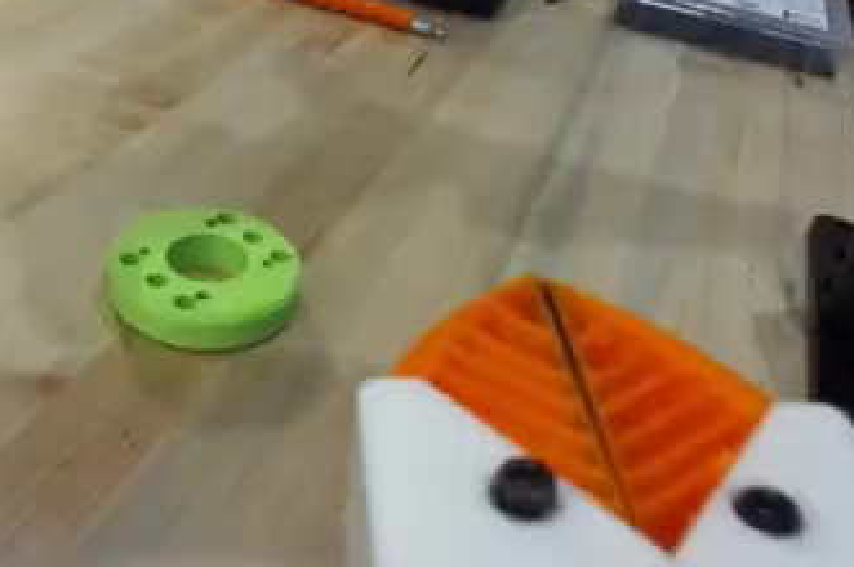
The real width of the flat green disc near <202, 279> is roughly 3.4 inches.
The flat green disc near <202, 279> has a depth from the camera of 17.5 inches.
